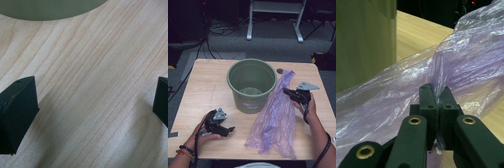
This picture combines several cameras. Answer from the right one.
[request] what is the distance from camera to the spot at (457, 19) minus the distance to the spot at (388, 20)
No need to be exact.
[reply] approximately 1.47 m
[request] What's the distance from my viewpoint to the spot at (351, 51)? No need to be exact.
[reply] approximately 0.14 m
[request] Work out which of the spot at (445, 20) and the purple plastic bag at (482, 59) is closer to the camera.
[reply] the purple plastic bag at (482, 59)
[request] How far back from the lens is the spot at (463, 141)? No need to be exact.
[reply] approximately 0.06 m
